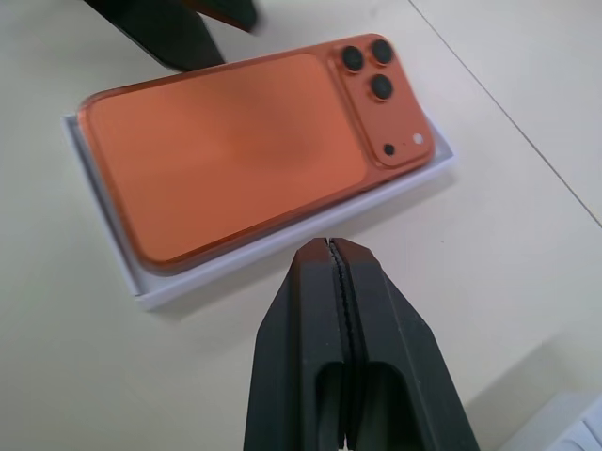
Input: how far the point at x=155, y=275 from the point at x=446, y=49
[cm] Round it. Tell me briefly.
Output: Approximately 25 centimetres.
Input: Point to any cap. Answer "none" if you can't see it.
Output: none
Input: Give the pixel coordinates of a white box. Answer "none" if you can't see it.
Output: x=197, y=272
